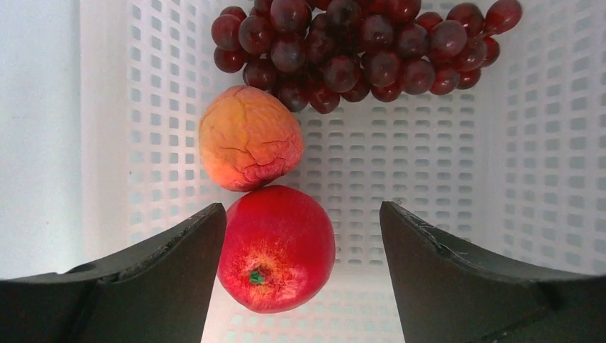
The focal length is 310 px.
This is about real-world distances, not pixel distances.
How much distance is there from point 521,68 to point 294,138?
15.4cm

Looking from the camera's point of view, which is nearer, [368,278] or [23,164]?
[368,278]

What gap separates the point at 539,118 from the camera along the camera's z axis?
0.604 ft

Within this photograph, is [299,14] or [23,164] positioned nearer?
[299,14]

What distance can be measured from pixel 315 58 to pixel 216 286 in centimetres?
16.0

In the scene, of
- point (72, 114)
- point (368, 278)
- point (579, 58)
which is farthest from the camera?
point (72, 114)

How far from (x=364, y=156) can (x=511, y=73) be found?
0.365 feet

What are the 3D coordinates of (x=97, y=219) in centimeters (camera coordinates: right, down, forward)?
(-9.6, 2.2, 14.1)

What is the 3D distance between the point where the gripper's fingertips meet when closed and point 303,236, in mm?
22

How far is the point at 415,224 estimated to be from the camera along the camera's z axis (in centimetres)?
11.1

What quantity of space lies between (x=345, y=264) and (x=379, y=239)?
32mm

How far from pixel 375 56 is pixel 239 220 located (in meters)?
0.119

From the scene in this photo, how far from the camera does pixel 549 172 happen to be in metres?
0.177

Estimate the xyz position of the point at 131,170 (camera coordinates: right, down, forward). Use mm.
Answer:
(-88, -1, 154)

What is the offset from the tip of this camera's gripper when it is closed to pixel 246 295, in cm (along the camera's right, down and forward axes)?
(-3.0, 4.8, 1.7)

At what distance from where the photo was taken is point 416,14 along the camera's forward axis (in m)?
0.174

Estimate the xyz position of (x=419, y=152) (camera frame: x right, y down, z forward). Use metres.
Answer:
(0.084, -0.014, 0.225)

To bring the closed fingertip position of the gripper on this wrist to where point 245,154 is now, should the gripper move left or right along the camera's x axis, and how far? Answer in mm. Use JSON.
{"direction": "left", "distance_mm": 31}

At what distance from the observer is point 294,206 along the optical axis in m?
0.172

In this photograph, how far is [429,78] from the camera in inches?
6.78

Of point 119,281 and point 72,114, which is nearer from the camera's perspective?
point 119,281

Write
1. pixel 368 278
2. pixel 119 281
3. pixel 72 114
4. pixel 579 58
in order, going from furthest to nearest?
1. pixel 72 114
2. pixel 368 278
3. pixel 579 58
4. pixel 119 281

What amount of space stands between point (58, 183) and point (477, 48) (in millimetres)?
325

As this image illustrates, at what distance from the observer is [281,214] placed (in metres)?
0.168

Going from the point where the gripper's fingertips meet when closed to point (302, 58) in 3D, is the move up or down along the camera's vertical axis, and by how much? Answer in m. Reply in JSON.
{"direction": "up", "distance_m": 0.083}

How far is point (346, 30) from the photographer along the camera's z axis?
0.174 m

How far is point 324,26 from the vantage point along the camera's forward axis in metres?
0.175
